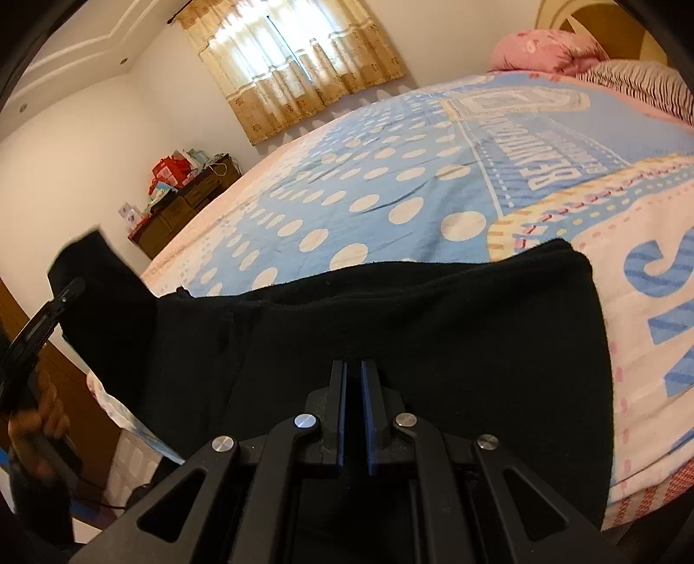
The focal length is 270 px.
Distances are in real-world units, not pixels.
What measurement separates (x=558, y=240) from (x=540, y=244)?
1.1cm

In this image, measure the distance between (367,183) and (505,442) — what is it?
0.26m

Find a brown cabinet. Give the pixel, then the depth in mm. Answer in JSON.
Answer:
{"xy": [187, 204], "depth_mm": 1782}

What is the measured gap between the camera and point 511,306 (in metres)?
0.10

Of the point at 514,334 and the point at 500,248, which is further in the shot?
the point at 500,248

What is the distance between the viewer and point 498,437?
7.4 cm

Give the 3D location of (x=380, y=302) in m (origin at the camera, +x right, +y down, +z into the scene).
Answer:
(0.014, 0.002, 0.127)

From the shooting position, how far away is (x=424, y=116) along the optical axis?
411mm

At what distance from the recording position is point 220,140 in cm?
213.3

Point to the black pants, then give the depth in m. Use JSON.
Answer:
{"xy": [391, 313], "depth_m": 0.122}

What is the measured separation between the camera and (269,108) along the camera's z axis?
72.32 inches

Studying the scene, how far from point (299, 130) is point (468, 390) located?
2527 millimetres

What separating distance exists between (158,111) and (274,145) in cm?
157.3

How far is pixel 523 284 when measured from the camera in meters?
0.10

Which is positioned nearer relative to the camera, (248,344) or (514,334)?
(514,334)

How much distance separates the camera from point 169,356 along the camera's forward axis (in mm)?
184

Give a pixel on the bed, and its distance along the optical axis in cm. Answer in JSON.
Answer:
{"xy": [391, 182], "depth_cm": 23.9}

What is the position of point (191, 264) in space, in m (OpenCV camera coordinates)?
(-0.267, -0.056, 0.393)

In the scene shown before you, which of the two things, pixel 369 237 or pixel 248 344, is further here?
pixel 369 237

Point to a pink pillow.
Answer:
(547, 48)

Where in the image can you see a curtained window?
[295,57]

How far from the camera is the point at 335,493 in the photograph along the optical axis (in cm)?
8.4
